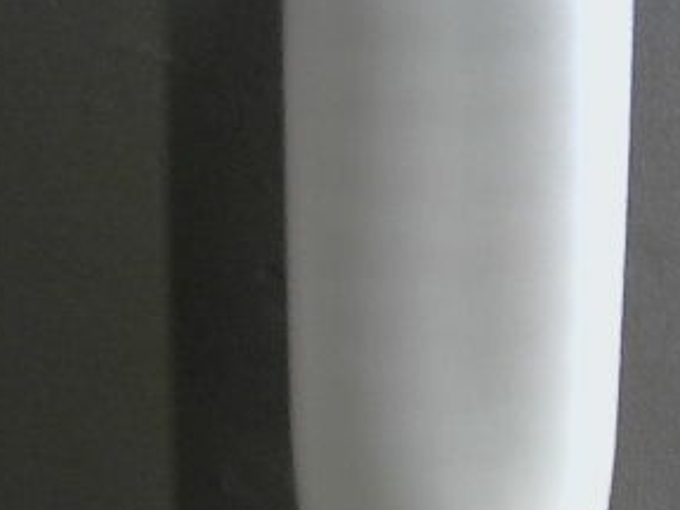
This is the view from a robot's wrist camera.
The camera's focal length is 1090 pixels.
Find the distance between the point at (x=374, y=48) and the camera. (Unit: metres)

0.122

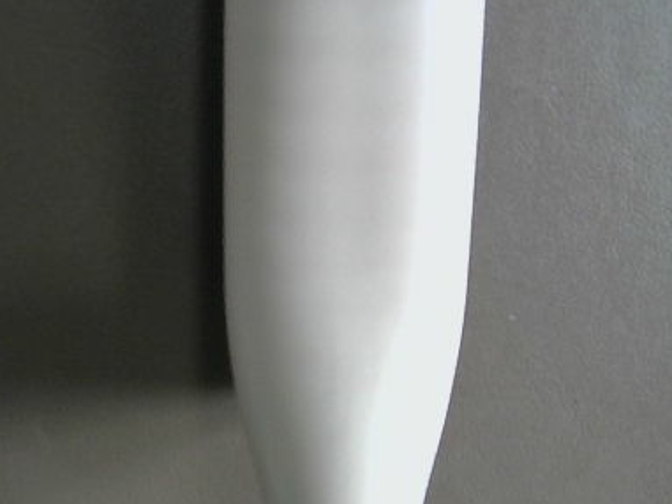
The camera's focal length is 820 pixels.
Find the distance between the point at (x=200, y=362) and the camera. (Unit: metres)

0.183

